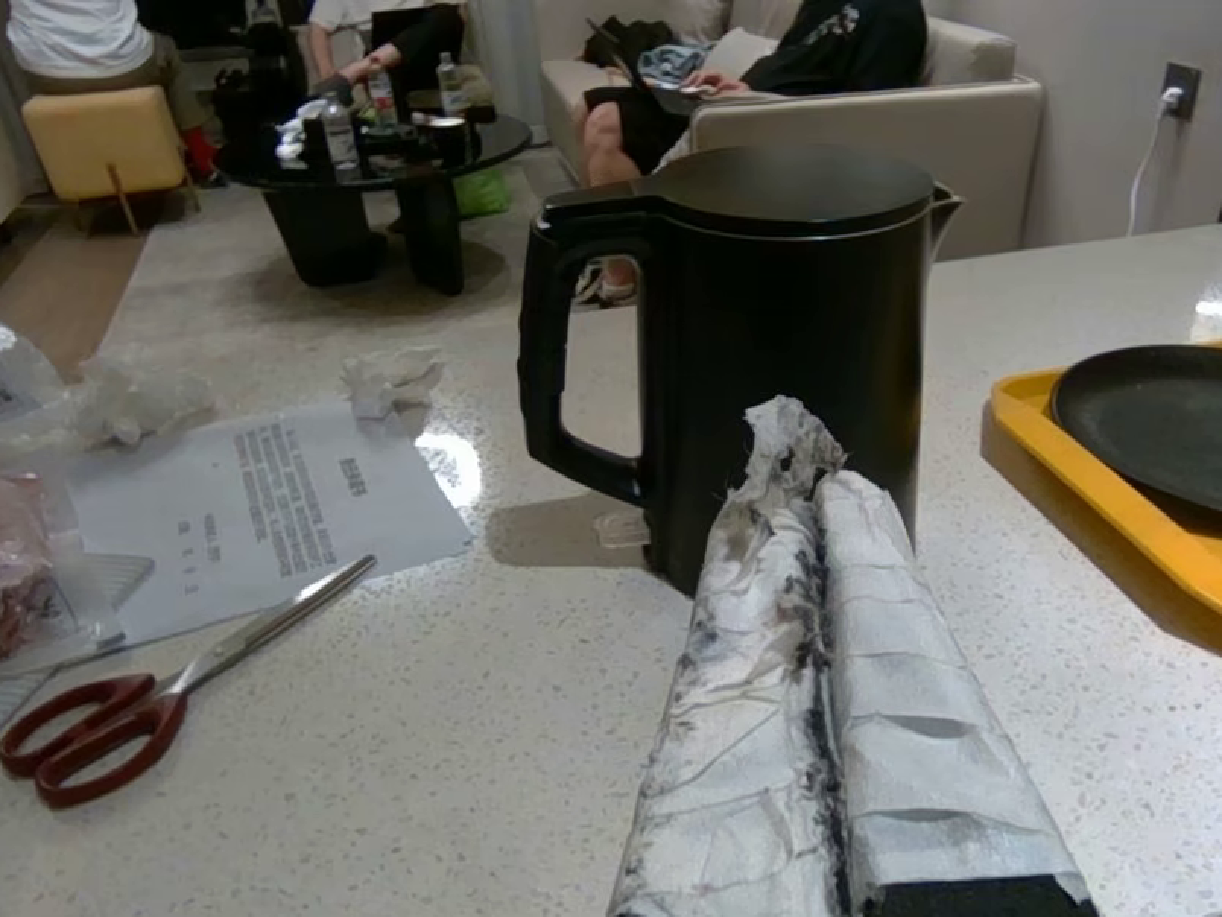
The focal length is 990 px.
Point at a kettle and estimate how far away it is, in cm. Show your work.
Position in the image: (774, 336)
Endpoints: (518, 333), (921, 392)
Apparent span = sqrt((921 - 518)^2 + (392 - 333)^2) = 407 px
Real span: about 17.8 cm
Depth = focal length * real span / apparent span = 990 * 17.8 / 407 = 43.3 cm
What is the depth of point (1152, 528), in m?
0.473
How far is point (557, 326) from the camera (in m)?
0.423
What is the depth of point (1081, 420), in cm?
58.9
